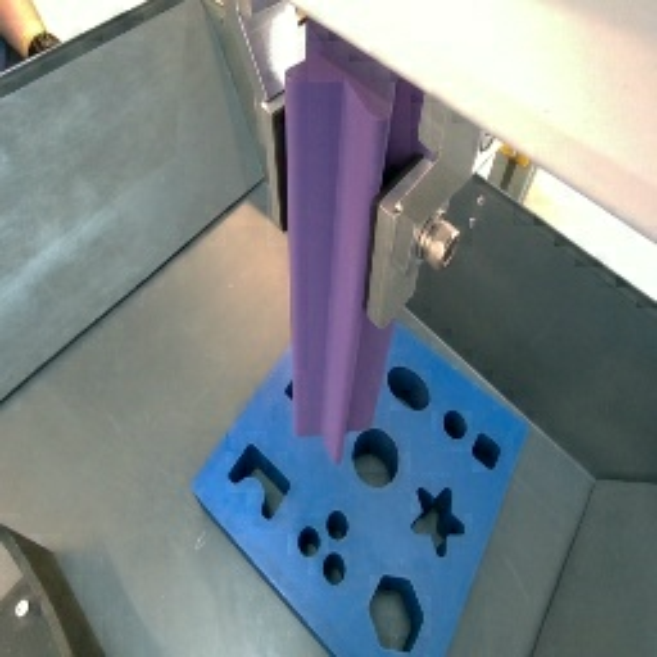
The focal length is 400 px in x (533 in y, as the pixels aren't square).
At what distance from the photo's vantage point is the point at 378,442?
39.7 centimetres

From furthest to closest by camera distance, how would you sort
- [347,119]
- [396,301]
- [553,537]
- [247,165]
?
[247,165] → [553,537] → [396,301] → [347,119]

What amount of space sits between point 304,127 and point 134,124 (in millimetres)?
476

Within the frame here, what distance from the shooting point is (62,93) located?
0.456 meters

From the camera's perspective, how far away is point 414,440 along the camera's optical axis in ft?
1.236

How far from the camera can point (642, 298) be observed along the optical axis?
13.07 inches

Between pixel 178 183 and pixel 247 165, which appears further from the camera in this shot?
pixel 247 165

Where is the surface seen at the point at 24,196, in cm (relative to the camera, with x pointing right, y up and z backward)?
(-33.0, 11.0, -44.1)

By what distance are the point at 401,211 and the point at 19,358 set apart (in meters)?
0.494

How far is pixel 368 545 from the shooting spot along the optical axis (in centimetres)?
33.6

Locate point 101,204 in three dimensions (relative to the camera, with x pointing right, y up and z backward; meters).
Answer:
(-0.267, 0.113, -0.483)

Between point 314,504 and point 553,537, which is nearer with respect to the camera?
point 314,504

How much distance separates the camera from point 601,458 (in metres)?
0.400

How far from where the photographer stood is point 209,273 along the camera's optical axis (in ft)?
1.712

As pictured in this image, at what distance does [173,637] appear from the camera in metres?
0.347

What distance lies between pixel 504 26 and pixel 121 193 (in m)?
0.519

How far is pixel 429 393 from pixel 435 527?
3.78 inches

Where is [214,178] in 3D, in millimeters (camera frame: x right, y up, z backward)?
(-149, 157, -557)

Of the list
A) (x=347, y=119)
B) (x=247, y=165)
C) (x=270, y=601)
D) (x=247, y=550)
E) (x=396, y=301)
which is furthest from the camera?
(x=247, y=165)

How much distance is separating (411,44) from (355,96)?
0.100 ft

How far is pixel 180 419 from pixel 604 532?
1.397ft

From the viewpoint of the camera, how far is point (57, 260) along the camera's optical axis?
0.460 meters

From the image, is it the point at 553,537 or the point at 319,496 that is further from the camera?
the point at 553,537
